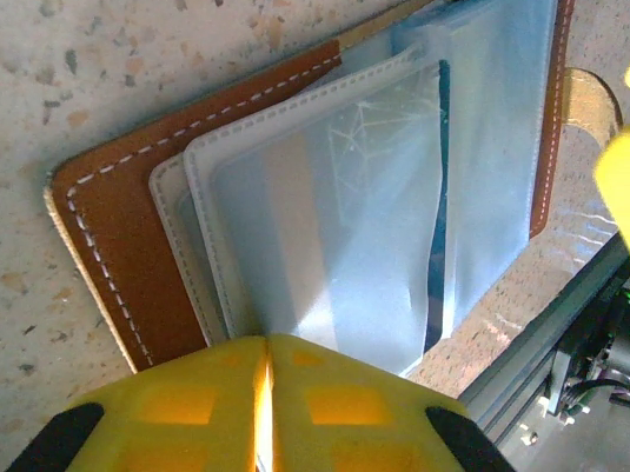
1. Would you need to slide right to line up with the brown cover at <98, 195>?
no
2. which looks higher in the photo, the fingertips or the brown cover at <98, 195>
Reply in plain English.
The brown cover at <98, 195> is higher in the photo.
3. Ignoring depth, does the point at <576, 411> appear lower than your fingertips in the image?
Yes.
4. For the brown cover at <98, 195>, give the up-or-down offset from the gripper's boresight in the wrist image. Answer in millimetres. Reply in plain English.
Relative to where the jaws point in the wrist view, the brown cover at <98, 195> is 42 millimetres up.
